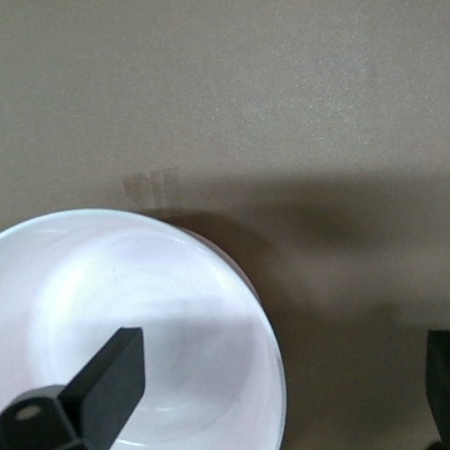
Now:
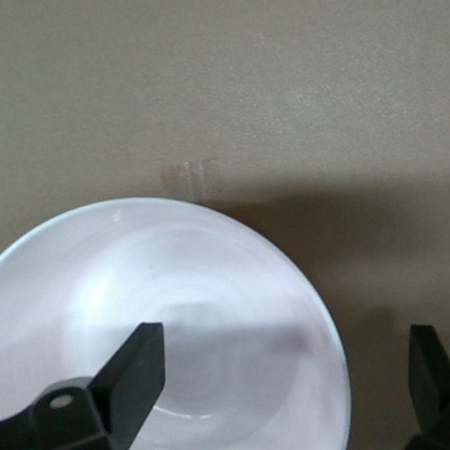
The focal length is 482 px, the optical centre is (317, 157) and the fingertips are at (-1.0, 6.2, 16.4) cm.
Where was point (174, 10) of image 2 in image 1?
[138, 27]
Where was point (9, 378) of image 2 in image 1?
out of view
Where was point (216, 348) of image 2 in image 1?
[175, 344]
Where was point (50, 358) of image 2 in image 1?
[15, 352]
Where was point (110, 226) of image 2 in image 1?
[73, 232]
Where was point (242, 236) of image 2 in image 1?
[197, 245]
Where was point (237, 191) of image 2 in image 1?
[196, 199]
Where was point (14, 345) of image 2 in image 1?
out of view
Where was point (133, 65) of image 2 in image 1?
[98, 78]
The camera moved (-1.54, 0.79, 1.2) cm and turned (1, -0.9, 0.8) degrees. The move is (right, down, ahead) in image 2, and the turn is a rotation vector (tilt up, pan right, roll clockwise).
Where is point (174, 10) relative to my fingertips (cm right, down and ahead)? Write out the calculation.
Match in image 1: (138, 27)
Lens distortion: small
Without the rotation = (138, 27) rotated by (-1, 0.9, -0.8) degrees = (146, 39)
Disparity in y = 39 - 10 = 29 px
Pixels from centre = 39 - 157 = -118 px
Depth = (focal length * move down - pixels from centre * move ahead) / disparity = (482 * 0.79 - (-118) * 1.2) / 29 = (380.78 - (-141.6)) / 29 = 522.38 / 29 = 18.0 cm
Right of the camera = (x - centre x) * depth / focal length = (174 - 317) * 18.0 / 482 = -5.3 cm
Down from the camera = (y - centre y) * depth / focal length = (10 - 157) * 18.0 / 482 = -5.5 cm
Offset = (right, down, depth) - fingertips = (-5.3, -5.5, 18.0) - (-1.0, 6.2, 16.4) = (-4.3, -11.7, 1.6) cm
Would the fingertips close on that exact spot? no
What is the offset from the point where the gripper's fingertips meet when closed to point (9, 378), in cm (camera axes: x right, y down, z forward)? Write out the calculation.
Match in image 1: out of view, so can't triangulate
Depth ~ 15.8 cm
Right of the camera = (x - centre x) * depth / focal length = (9 - 317) * 15.8 / 482 = -10.1 cm
Down from the camera = (y - centre y) * depth / focal length = (378 - 157) * 15.8 / 482 = 7.2 cm
Offset = (right, down, depth) - fingertips = (-10.1, 7.2, 15.8) - (-1.0, 6.2, 16.4) = (-9.1, 1.0, -0.6) cm
Would the fingertips close on that exact spot? no
